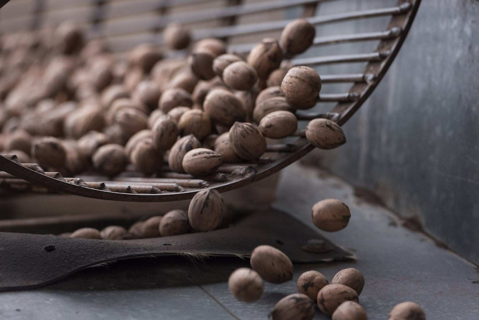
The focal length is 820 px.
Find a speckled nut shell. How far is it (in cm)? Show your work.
Location: (272, 264)
Edge pixels: (252, 251), (292, 278)
Size in the image = sqrt((292 - 252)**2 + (278 - 251)**2) = 48 px
Actual size ~ 3.5 cm
Distance = focal length * actual size / size in the image = 820 * 3.5 / 48 = 59.8 cm
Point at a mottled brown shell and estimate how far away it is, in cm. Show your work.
Location: (223, 107)
Edge pixels: (205, 97), (244, 119)
Size in the image = sqrt((244 - 205)**2 + (119 - 97)**2) = 45 px
Actual size ~ 3.9 cm
Distance = focal length * actual size / size in the image = 820 * 3.9 / 45 = 71.1 cm
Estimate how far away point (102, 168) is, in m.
0.785
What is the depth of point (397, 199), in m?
0.796
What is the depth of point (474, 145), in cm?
67.1
